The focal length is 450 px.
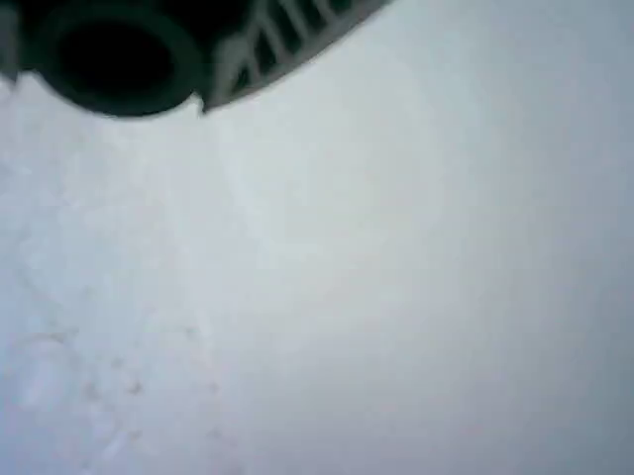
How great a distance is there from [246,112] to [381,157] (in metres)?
0.07

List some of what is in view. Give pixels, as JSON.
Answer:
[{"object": "held sleeve", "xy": [120, 59]}]

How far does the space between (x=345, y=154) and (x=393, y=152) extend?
0.03 metres

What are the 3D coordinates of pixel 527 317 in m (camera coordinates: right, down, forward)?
(0.120, 0.048, 0.252)

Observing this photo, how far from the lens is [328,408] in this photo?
271mm

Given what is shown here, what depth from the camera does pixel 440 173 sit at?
0.773 feet

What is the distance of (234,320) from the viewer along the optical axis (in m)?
0.26

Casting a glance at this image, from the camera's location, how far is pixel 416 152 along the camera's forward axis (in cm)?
23.4

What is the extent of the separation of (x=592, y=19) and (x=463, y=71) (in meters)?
0.07

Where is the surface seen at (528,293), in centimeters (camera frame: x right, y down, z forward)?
(11.9, 3.5, 24.9)

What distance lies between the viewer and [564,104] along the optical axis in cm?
22.5

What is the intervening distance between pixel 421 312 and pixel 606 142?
0.421 feet

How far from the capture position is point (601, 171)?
231 millimetres

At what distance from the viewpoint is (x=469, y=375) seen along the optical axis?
0.859 feet

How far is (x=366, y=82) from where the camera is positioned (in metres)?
0.23
